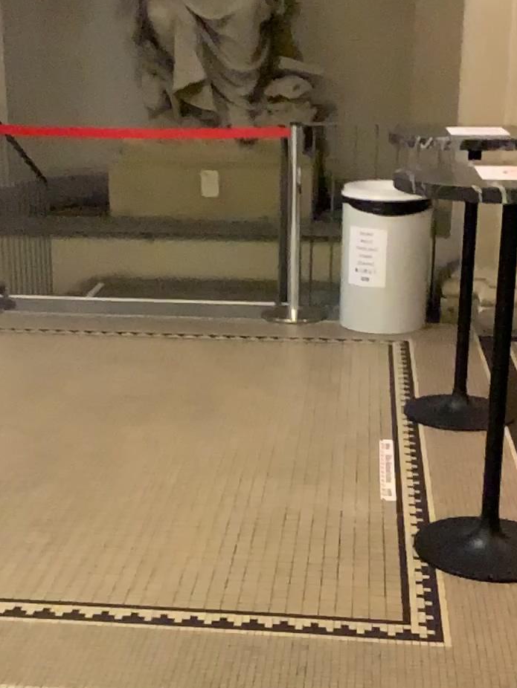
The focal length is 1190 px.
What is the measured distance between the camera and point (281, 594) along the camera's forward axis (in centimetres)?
324

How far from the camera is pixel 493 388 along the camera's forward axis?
3411 mm

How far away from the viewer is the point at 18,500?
3.84m

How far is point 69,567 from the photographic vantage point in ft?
11.1

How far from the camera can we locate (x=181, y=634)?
303cm

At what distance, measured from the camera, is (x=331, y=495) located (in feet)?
12.8

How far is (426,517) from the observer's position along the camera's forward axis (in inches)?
150

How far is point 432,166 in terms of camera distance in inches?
170
